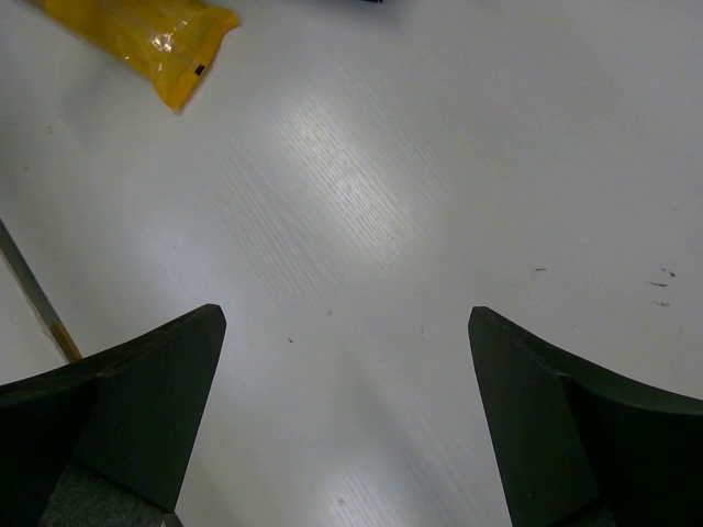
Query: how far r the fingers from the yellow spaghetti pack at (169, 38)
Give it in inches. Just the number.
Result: 12.5
